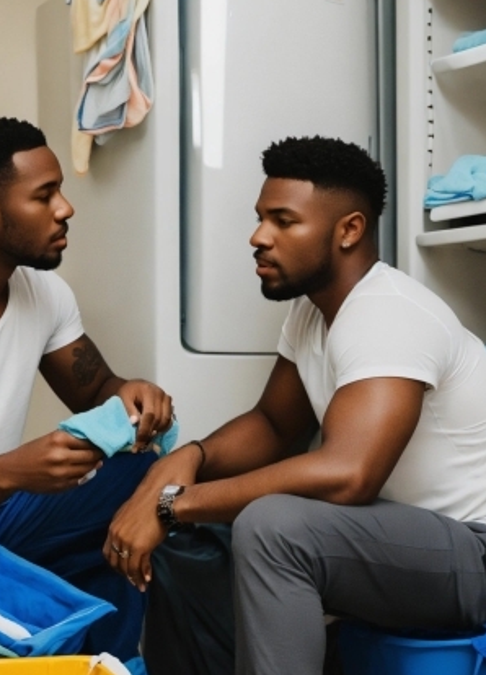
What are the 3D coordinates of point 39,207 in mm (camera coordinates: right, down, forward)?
(-357, -228, 2285)

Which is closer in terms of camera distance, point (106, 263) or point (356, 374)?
point (356, 374)

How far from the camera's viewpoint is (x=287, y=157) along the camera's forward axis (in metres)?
2.20

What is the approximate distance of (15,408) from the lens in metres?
2.35

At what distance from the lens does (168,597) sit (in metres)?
2.24

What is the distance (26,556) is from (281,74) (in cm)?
104

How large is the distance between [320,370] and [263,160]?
0.39m

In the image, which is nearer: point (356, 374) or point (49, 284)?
point (356, 374)

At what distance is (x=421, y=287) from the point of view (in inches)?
84.5

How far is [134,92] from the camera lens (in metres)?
2.43

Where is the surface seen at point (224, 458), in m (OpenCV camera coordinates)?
(-0.03, 0.21, 2.28)

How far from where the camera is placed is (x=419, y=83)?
2606mm

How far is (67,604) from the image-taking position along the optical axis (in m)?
1.90

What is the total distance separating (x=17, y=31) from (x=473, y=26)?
56.7 inches

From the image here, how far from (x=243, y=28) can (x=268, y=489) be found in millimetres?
981

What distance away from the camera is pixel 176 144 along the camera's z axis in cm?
244

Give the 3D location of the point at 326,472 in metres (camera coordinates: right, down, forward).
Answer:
(0.12, 0.20, 1.92)

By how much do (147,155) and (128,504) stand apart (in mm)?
752

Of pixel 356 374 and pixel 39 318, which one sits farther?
pixel 39 318

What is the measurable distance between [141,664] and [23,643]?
416 mm

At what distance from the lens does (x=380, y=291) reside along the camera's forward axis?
209cm
